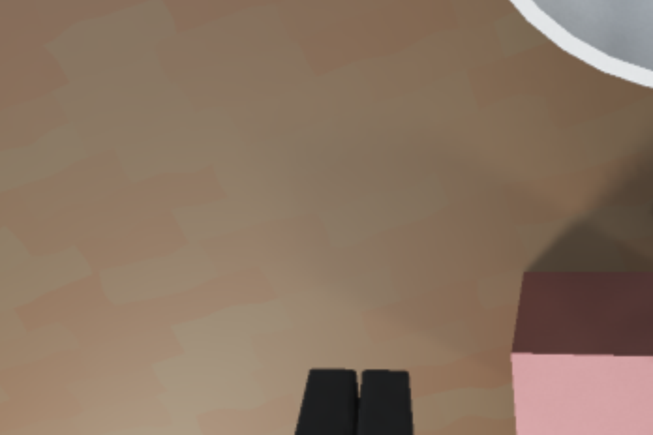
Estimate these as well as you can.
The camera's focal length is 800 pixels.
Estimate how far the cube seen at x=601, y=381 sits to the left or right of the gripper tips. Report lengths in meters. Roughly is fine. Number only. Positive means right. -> 0.05
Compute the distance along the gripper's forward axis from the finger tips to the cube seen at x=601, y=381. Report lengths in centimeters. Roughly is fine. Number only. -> 2
